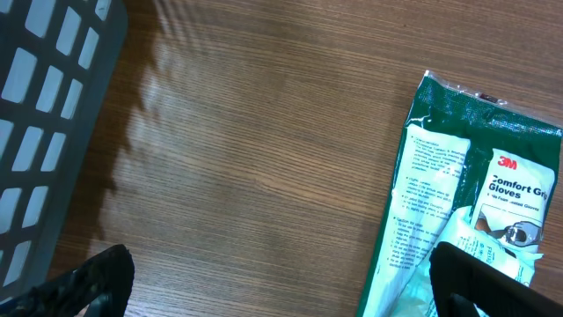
Along the tool's pointing axis, how far past the tip is the green glove package at (478, 163), in millimeters?

137 mm

can u tell if the green glove package at (478, 163) is left or right of gripper

right

The grey plastic basket at (62, 34): offset from the fingertips, in the hand frame, in millimeters?

127 mm left; 65 mm up; 108 mm forward

